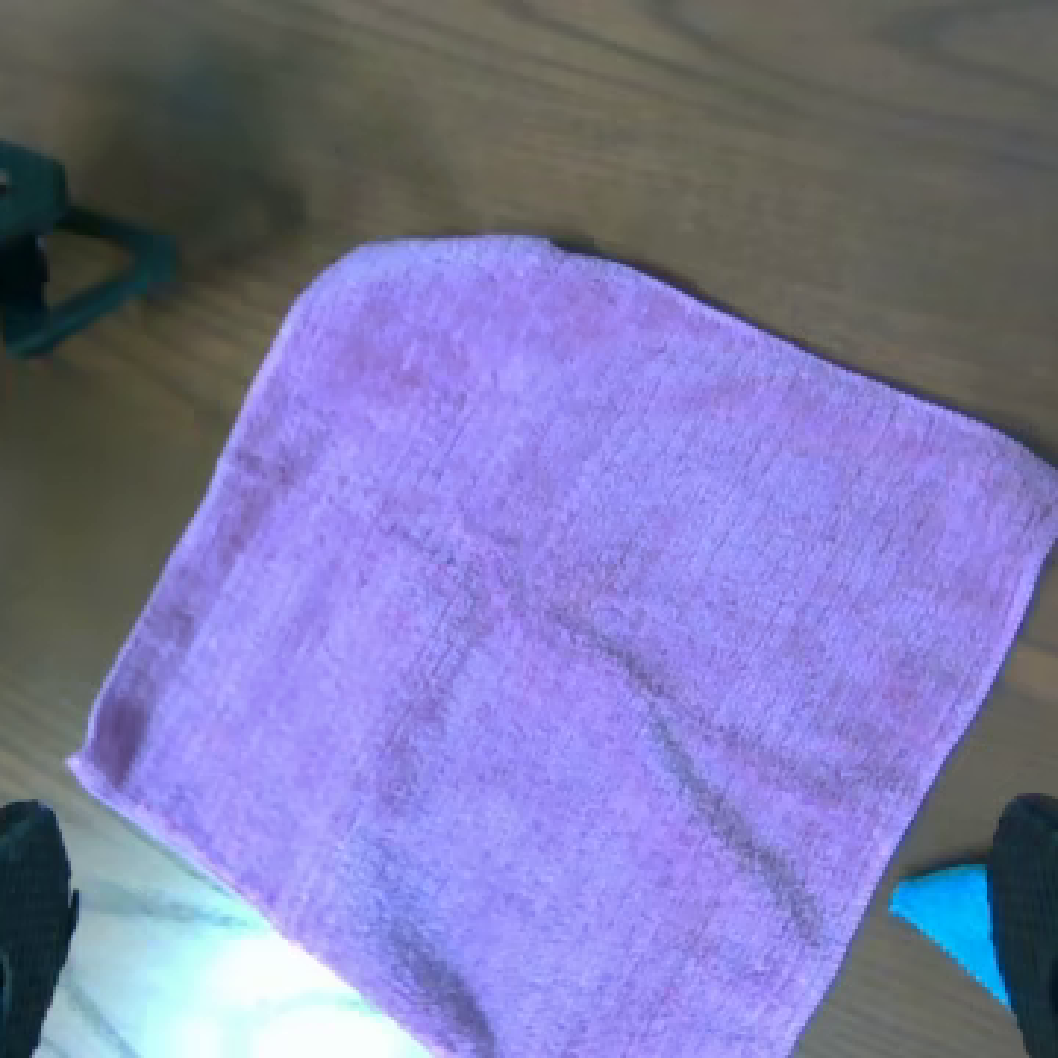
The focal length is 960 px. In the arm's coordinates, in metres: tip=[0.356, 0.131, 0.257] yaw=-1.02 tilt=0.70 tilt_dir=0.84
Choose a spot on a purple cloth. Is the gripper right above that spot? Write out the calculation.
Purple cloth: at (545, 689)
Where the gripper would land: (684, 790)
Gap right in the picture ~ -0.052 m
Gap up in the picture ~ 0.036 m
Picture right, in the arm's axes = (cos(yaw), sin(yaw)) = (cos(-1.02), sin(-1.02)) = (0.523, -0.852)
Picture up, in the arm's axes = (-sin(yaw), cos(yaw)) = (0.852, 0.523)
Move = gap right * picture right + gap up * picture up = -0.052 * (0.523, -0.852) + 0.036 * (0.852, 0.523) = (0.003, 0.063) m
Target = tip + move = (0.356, 0.131) + (0.003, 0.063) = (0.359, 0.194) m
Length of the move = sqrt(0.003**2 + 0.063**2) = 0.063 m
Lined up (within 0.02 m)? 0.063 >= 0.02, so no
